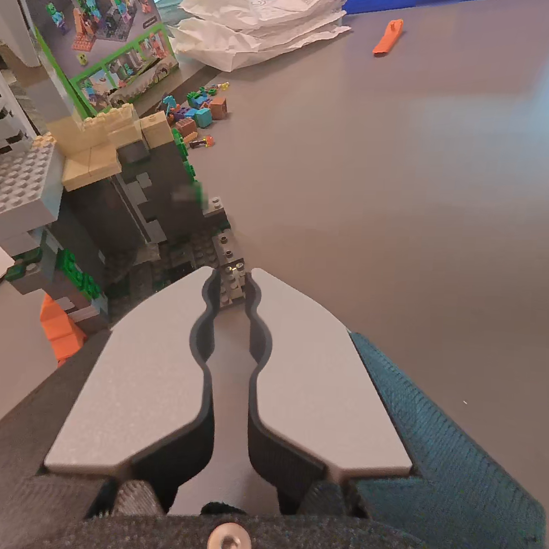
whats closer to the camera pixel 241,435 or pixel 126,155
pixel 241,435
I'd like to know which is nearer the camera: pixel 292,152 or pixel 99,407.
pixel 99,407
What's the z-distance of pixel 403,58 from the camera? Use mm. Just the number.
423
